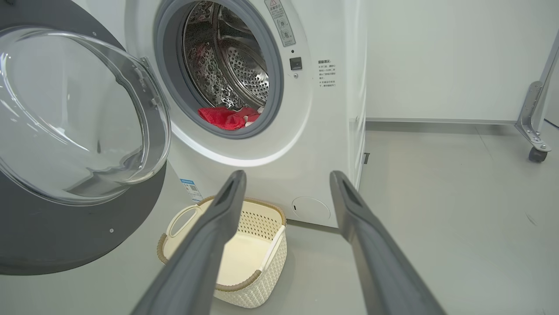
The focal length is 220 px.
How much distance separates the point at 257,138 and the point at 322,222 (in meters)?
0.28

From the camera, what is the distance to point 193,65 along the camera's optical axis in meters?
0.58

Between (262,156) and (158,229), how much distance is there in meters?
0.47

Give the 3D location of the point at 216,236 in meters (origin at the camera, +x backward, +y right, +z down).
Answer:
(-0.071, -0.021, 0.027)

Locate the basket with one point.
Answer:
[266,256]

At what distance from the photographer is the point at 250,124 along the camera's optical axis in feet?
1.60

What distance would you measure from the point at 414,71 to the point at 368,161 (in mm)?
367

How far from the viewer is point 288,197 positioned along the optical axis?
21.97 inches

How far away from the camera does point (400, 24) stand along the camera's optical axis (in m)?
0.70

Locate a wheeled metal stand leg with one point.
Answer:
(532, 133)

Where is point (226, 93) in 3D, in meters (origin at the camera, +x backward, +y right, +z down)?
(-0.663, -0.165, -0.195)

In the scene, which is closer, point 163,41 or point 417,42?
point 163,41

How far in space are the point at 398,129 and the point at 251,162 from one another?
74.8 cm

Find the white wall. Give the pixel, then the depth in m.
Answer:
[436, 57], 0.719 m

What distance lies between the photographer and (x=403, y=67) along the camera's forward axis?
2.551 feet

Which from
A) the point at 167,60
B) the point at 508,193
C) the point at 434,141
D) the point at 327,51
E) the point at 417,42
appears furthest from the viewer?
the point at 434,141

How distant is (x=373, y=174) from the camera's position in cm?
74.9

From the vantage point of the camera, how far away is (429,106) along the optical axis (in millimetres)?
824

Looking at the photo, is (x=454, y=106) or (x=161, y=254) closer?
(x=161, y=254)

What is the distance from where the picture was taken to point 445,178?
2.197ft
